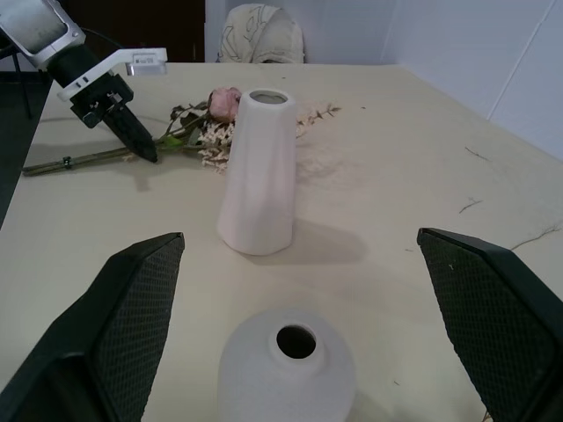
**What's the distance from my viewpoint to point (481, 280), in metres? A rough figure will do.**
approximately 0.07 metres

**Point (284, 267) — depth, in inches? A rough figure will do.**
approximately 13 inches

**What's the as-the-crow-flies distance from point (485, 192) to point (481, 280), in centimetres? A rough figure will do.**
approximately 47 centimetres

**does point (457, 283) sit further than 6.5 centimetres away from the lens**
yes

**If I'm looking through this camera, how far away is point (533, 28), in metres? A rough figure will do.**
approximately 0.61 metres

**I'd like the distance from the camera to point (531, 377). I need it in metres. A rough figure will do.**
approximately 0.06 metres

